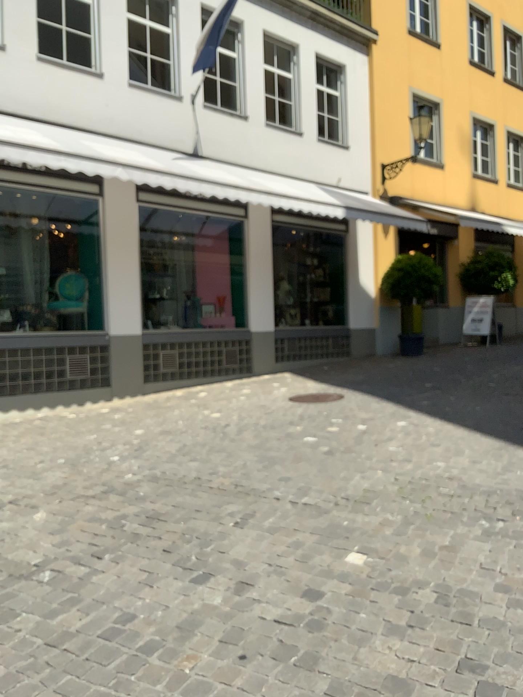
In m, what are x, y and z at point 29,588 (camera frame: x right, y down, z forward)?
(-1.09, 1.14, 2.74)

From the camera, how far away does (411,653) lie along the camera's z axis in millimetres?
2201

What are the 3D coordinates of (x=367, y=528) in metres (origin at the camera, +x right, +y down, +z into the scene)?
(0.60, 1.05, 3.36)

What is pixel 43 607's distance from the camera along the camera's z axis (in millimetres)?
2570

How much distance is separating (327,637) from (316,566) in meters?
0.59

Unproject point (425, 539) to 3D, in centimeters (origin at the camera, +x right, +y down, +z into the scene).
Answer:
(89, 105, 319)

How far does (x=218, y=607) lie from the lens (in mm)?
2539

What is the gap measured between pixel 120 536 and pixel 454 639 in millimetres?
1872

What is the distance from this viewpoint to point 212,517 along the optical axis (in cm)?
357

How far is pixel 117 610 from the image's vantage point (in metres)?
2.54

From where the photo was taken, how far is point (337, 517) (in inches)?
139

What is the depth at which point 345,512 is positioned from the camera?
3623 millimetres

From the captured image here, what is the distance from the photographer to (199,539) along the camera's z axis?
3.25 meters

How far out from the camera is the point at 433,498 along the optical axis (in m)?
3.84
